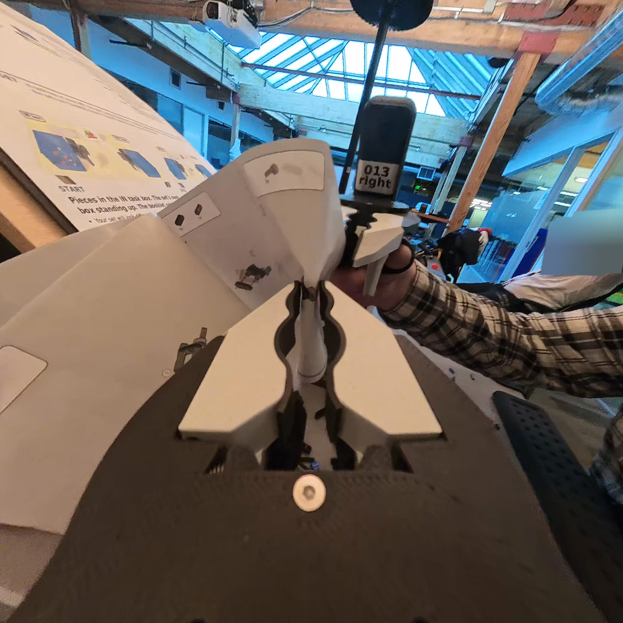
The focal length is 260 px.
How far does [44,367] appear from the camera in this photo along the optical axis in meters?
0.12

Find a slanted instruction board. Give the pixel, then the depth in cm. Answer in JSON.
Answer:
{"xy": [67, 135], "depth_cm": 17.4}

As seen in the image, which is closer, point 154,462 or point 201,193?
point 154,462

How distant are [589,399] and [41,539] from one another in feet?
10.48

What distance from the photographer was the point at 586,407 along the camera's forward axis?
2.04 m

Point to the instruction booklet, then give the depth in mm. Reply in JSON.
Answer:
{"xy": [101, 303], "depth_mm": 140}

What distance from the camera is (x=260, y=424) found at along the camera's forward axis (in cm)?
6.7

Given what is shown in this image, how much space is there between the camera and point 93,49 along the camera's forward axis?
498.4 cm

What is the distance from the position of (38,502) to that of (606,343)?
587 millimetres

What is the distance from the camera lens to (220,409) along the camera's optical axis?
0.07m

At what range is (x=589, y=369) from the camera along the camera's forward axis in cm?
37.9

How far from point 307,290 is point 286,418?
7.8cm

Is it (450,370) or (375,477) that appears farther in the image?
(450,370)

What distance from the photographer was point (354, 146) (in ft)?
4.82

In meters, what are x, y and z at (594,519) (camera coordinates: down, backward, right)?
(0.267, -0.335, 0.362)

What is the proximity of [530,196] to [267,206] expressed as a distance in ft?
21.74

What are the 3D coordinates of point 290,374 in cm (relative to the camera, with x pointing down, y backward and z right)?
(1.9, -7.9, -0.6)

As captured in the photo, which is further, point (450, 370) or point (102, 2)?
point (102, 2)

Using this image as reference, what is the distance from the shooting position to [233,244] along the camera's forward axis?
0.578ft
